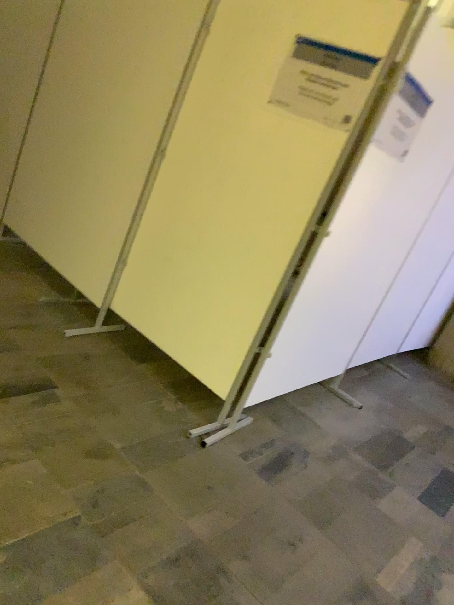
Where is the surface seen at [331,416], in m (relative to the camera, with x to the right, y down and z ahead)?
(0.62, 0.72, 3.00)

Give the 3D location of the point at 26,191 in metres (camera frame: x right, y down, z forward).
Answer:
(-1.31, -0.68, 3.29)

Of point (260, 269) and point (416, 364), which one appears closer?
point (260, 269)

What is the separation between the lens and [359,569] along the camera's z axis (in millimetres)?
1872

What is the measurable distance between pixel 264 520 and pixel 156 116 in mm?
1916

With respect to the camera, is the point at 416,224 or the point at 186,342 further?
the point at 416,224

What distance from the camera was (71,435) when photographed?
6.34ft

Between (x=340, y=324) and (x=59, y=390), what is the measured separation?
1549 millimetres

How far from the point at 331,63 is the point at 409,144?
54 cm

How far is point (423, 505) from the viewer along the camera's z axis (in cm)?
249

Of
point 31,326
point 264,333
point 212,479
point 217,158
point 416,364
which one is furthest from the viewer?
point 416,364

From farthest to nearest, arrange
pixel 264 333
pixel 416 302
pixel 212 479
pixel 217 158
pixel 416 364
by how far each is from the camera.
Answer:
pixel 416 364, pixel 416 302, pixel 217 158, pixel 264 333, pixel 212 479

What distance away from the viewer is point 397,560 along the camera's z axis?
2012 millimetres

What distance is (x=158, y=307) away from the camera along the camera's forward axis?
260cm

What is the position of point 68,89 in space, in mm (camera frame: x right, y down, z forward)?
(-936, -1224, 2979)

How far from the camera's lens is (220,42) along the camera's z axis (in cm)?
234

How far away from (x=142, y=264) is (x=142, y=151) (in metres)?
0.58

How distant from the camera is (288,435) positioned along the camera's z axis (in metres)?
2.59

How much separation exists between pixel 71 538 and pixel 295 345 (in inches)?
53.6

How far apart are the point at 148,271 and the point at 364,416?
1658mm

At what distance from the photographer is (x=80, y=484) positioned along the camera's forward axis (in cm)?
172

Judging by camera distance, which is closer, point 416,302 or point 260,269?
point 260,269

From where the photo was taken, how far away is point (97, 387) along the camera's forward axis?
230 cm
